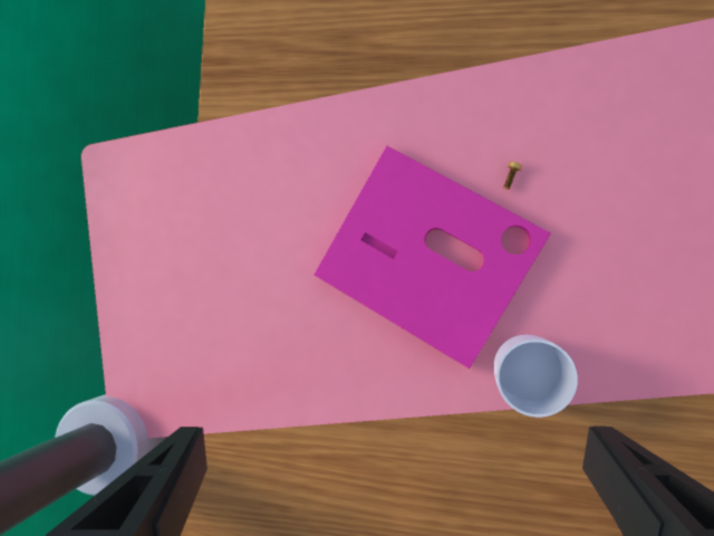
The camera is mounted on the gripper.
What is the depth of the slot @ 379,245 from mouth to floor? 5mm.
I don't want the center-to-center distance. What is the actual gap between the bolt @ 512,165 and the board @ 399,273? 16mm.
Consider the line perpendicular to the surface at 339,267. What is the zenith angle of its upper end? 0 deg.
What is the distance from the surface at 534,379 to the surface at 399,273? 142mm.
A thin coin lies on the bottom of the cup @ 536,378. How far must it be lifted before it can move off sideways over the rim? 42mm.
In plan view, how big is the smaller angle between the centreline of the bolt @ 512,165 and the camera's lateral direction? 69 deg.
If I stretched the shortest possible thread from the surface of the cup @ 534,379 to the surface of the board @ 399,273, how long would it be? 13mm.
